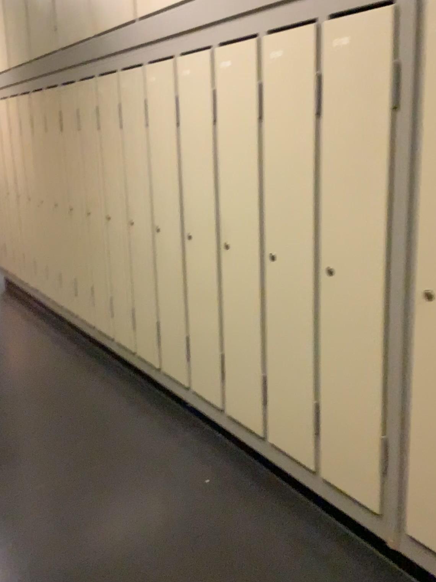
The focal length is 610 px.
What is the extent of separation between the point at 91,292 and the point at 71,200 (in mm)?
654

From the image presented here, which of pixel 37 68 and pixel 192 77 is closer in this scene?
pixel 192 77

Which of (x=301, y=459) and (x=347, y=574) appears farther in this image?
(x=301, y=459)

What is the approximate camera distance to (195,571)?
2.06 m

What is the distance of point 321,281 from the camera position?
2.10 m

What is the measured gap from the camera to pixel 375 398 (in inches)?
77.5

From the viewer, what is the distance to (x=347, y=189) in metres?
1.92

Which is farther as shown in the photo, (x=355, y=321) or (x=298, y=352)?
(x=298, y=352)

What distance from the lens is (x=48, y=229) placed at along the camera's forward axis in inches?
186

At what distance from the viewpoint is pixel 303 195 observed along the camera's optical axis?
2.11 m

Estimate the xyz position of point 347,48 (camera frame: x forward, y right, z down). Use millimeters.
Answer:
(1822, 392, -736)

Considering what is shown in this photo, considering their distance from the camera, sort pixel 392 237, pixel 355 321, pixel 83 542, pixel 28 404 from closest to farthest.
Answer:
pixel 392 237 < pixel 355 321 < pixel 83 542 < pixel 28 404

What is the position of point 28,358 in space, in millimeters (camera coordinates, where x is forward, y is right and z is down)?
(4063, -1250, 446)

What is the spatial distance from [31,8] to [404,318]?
12.1 feet

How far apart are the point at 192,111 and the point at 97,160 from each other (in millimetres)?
1196

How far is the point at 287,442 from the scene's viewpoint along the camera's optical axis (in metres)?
2.43

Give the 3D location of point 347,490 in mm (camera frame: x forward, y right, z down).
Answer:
(2160, 453, 699)

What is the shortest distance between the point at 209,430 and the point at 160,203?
115cm

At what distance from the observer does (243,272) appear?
2.49 meters

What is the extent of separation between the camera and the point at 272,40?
83.3 inches

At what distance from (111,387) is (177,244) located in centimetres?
107

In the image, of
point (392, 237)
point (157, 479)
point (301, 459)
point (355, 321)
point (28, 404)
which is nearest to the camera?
point (392, 237)

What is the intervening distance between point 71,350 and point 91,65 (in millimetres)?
1867
